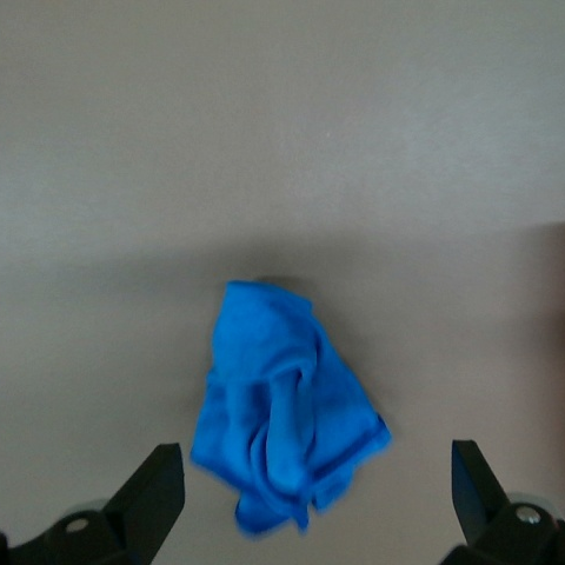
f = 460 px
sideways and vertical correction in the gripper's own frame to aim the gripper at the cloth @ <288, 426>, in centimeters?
Left: 2.0 centimeters, then down: 2.6 centimeters
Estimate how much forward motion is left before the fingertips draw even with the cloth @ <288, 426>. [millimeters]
~79 millimeters
